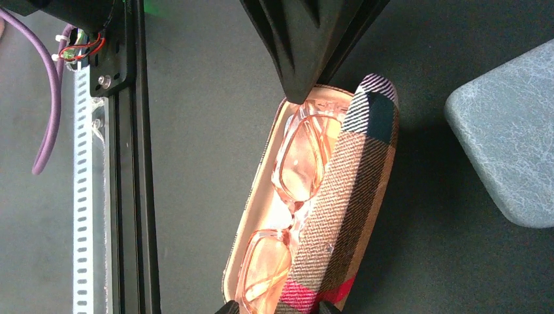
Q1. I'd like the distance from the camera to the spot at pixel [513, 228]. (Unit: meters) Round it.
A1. 0.14 m

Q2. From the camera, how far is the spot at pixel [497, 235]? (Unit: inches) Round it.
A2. 5 in

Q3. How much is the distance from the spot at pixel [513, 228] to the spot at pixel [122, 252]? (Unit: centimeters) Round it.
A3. 31 cm

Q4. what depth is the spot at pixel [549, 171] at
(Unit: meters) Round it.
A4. 0.11 m

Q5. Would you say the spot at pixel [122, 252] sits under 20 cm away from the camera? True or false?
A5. false

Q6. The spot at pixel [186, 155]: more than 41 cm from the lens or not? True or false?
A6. false

